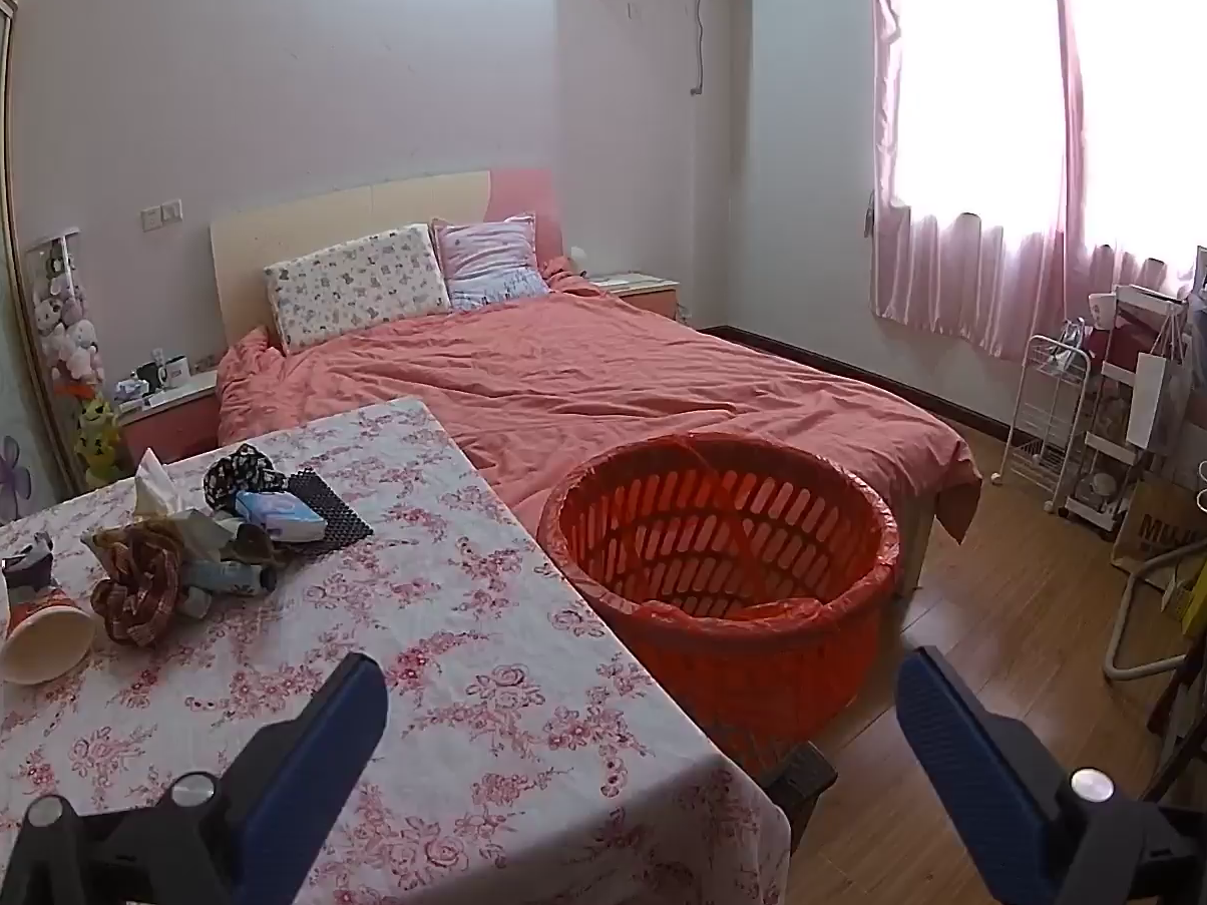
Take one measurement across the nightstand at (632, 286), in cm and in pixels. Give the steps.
True size ≈ 37.4 cm
Endpoints: (603, 276), (678, 302)
Size in the image = sqrt((678 - 603)^2 + (302 - 276)^2) = 79 px
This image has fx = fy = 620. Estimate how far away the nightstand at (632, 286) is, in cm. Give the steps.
Depth = focal length * true size / size in the image = 620 * 37.4 / 79 = 293.5 cm
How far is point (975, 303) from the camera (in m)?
2.198
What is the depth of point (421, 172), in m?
2.226
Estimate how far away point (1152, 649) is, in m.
1.178
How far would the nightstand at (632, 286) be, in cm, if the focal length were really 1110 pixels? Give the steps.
Depth = focal length * true size / size in the image = 1110 * 37.4 / 79 = 525.5 cm
